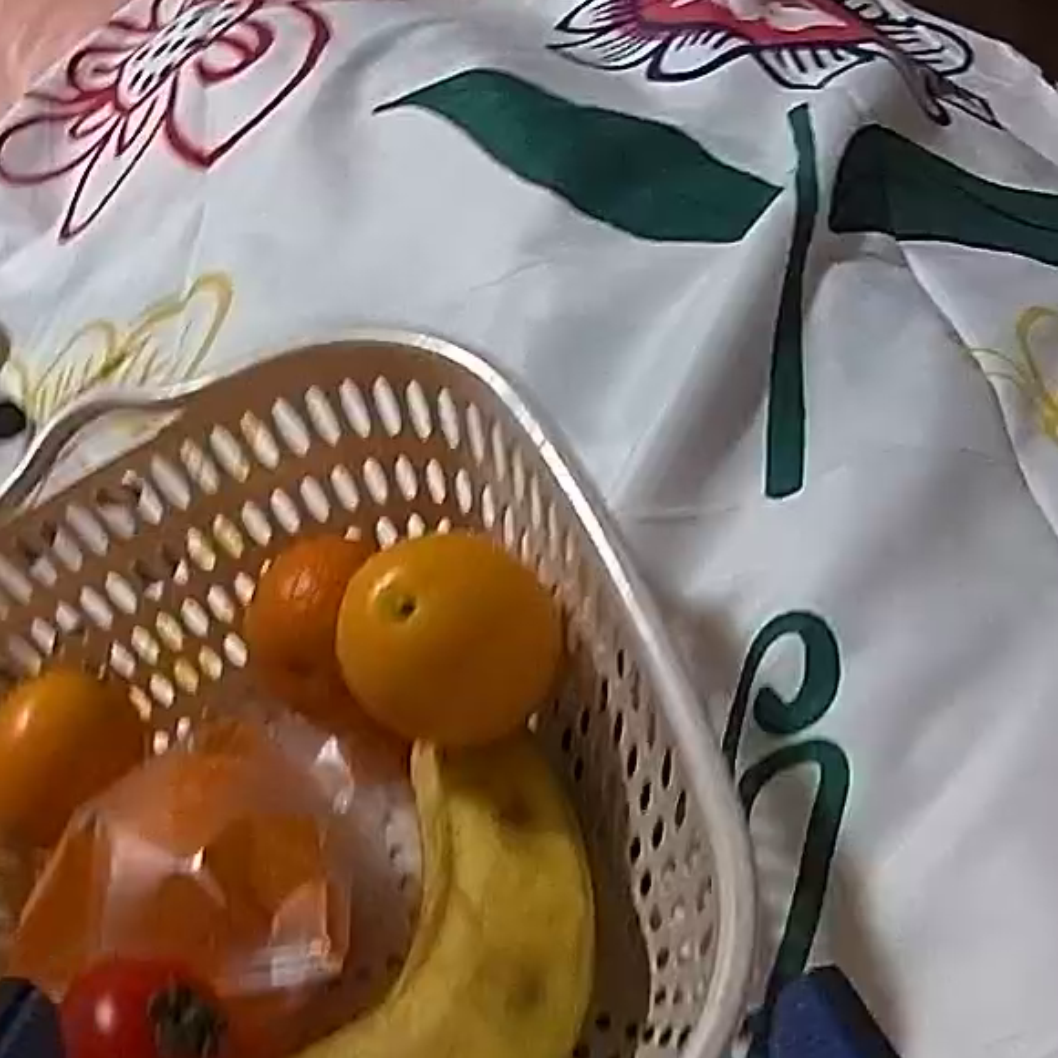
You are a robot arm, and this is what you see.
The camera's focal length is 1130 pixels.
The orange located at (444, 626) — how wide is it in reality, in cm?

3.8 cm

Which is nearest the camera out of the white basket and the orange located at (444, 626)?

The orange

